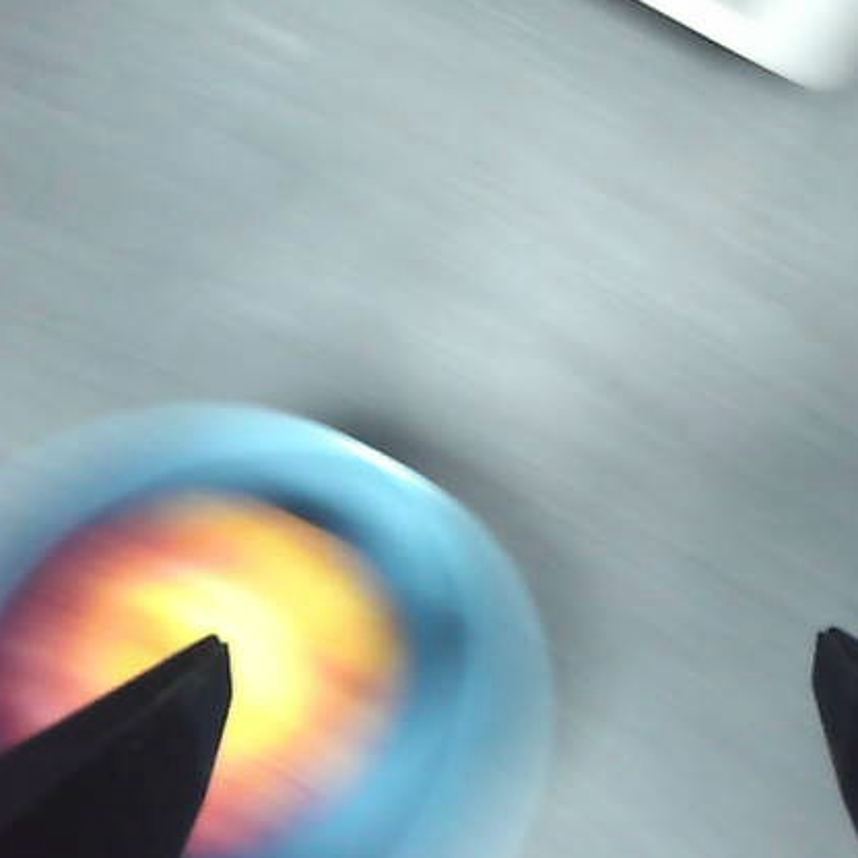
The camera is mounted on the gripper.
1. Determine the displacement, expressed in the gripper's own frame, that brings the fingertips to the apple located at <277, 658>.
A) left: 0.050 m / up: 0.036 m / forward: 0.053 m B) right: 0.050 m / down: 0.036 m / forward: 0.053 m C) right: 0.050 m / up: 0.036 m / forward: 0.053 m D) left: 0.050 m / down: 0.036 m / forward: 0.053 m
D
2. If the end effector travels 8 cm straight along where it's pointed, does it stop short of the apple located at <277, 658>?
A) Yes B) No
B
